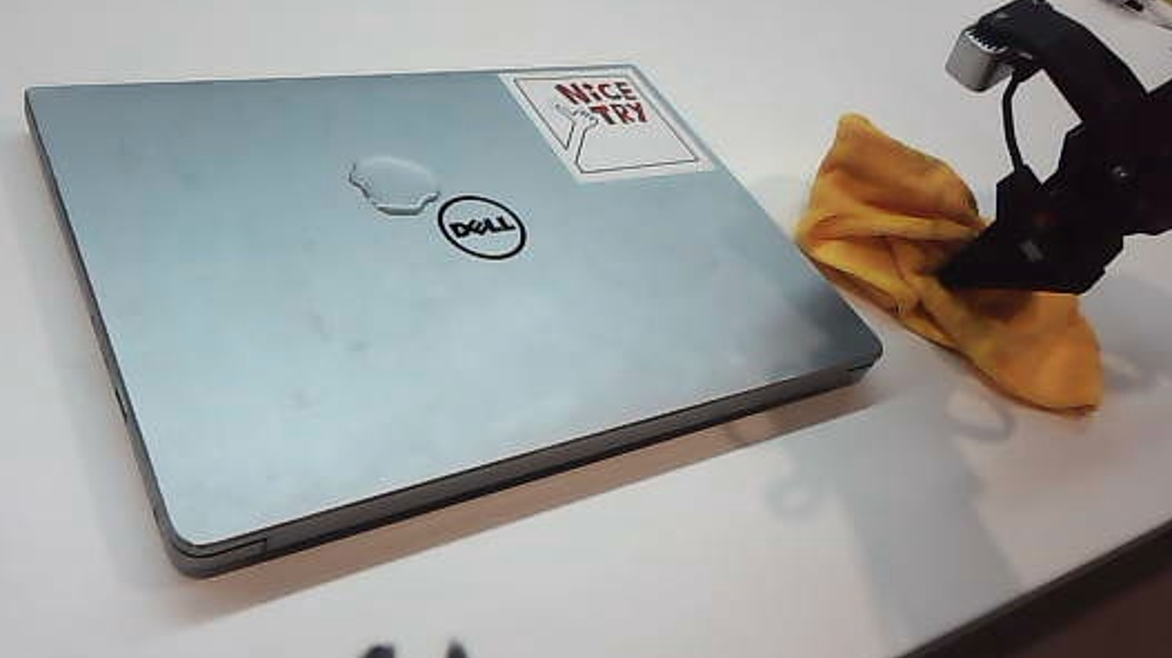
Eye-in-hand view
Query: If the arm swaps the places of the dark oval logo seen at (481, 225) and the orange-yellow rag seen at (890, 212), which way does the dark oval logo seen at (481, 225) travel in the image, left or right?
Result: Right
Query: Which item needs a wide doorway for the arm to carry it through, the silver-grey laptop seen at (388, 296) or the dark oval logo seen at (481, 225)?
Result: The silver-grey laptop
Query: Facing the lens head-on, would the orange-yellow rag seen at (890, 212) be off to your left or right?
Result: Left
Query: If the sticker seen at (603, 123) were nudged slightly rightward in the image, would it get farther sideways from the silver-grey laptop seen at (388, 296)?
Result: Yes
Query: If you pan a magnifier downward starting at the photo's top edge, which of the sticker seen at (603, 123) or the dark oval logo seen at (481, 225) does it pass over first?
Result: The sticker
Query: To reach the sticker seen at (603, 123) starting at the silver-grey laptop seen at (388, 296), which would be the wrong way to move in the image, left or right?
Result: Left
